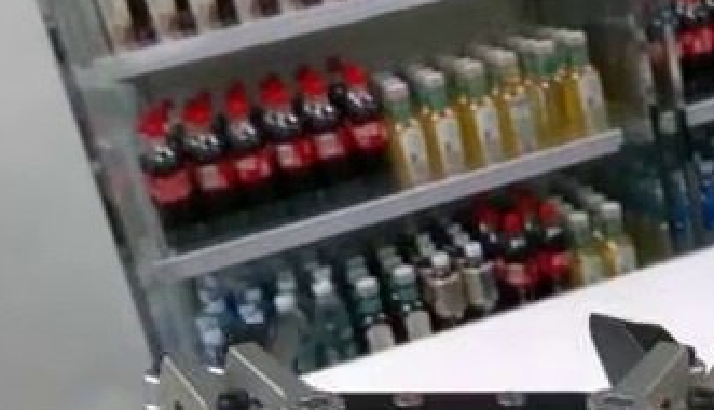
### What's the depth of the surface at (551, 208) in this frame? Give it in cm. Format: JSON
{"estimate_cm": 134}

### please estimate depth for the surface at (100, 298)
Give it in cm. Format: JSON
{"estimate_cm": 182}

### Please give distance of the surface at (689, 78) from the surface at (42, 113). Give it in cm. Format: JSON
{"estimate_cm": 144}

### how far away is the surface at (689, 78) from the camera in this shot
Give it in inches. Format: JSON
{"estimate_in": 53}

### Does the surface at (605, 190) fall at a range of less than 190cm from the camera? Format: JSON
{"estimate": true}

